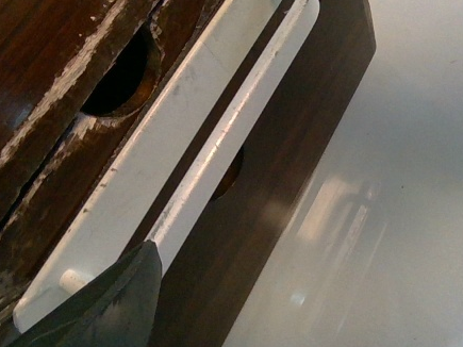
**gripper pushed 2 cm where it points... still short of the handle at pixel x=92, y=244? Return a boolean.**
true

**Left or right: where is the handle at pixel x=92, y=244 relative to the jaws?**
left

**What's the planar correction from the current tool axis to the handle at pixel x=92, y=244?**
left by 8.1 cm, then down by 3.4 cm

